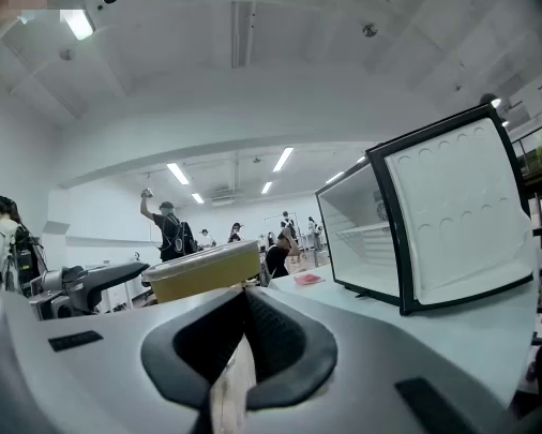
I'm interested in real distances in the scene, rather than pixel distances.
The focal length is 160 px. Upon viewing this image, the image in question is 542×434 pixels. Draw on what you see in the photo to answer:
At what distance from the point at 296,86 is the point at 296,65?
0.47m

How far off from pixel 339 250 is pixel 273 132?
1.50 m

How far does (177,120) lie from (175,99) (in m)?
0.36

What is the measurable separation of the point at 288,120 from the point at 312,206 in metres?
3.31

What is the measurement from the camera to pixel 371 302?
0.52 meters

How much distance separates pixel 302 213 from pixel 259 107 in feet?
11.21

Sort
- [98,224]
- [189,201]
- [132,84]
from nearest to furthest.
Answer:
[132,84]
[98,224]
[189,201]

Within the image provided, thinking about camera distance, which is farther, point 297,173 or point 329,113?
point 297,173

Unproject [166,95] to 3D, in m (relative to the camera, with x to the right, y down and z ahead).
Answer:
(-1.273, -1.527, 1.452)

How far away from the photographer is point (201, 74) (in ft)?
5.17

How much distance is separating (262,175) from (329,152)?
1.82m

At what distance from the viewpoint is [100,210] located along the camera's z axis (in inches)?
81.01

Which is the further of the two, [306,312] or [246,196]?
[246,196]

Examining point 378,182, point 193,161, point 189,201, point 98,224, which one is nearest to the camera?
point 378,182

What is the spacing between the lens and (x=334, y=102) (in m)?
1.94

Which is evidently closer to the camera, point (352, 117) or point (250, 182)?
point (352, 117)

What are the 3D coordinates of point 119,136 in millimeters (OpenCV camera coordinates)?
(-1776, -948, 1282)

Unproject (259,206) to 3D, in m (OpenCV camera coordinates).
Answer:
(-0.311, -0.298, 4.512)

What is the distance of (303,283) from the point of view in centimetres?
90.0

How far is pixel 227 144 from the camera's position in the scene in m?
1.63

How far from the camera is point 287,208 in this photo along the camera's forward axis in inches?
183.39

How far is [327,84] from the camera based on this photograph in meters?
1.94

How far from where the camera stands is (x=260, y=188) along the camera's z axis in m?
4.40
